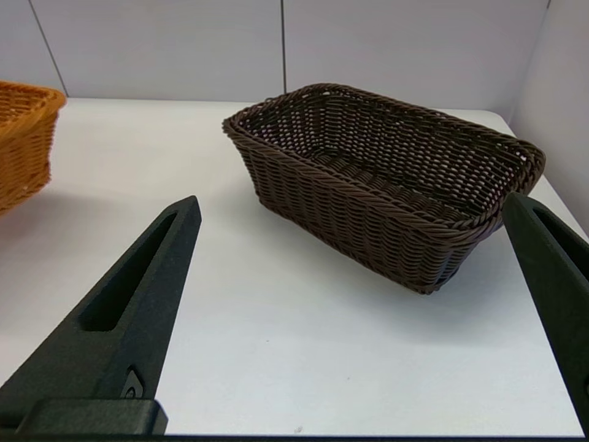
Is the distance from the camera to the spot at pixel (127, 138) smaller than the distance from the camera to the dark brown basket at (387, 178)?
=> No.
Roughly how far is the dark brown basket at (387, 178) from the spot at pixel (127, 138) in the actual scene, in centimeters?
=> Looks like 39.1 centimeters.
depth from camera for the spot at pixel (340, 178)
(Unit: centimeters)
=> The spot at pixel (340, 178) sits about 33.3 centimeters away.
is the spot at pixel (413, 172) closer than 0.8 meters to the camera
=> Yes.
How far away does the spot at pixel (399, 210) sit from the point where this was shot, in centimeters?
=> It's about 29.9 centimeters away.
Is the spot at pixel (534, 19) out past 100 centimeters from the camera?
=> No.
